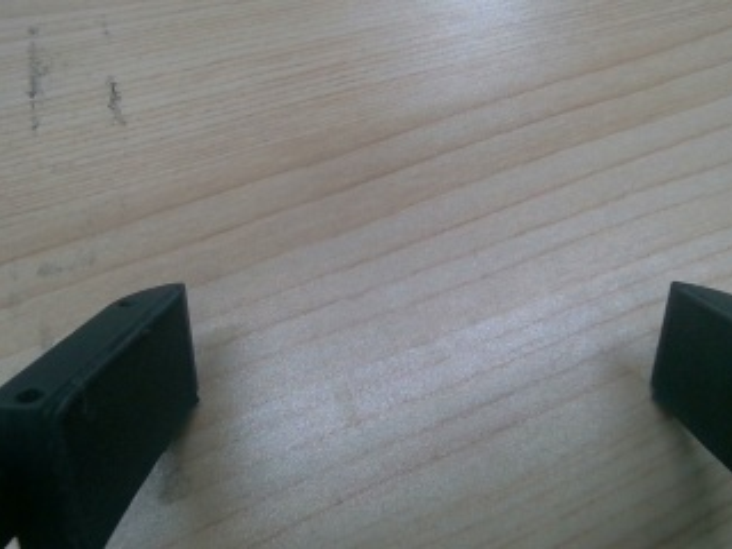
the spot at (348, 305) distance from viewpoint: 10.8 centimetres
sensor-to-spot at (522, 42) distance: 14.4 centimetres
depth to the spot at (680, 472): 9.3 centimetres
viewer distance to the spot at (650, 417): 9.7 centimetres
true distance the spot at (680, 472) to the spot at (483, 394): 3.9 centimetres
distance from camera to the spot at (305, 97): 13.5 centimetres
